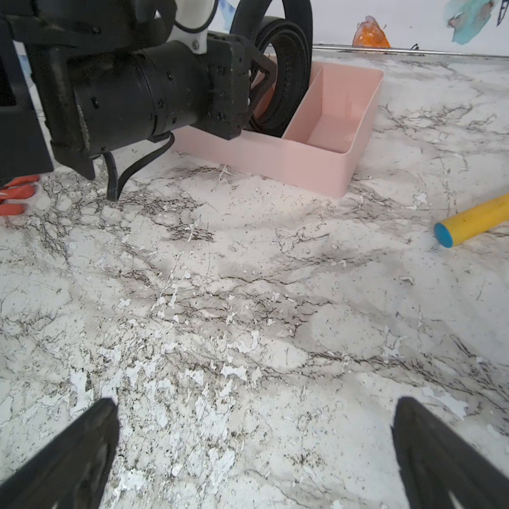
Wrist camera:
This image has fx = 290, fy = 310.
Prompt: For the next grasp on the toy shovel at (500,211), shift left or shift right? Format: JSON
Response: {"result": "right"}

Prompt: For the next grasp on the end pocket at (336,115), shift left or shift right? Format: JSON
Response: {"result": "right"}

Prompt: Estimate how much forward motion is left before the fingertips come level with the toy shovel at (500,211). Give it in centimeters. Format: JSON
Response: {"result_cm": 19.1}

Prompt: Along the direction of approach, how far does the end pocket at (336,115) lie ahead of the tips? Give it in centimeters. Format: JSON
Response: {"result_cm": 33.4}

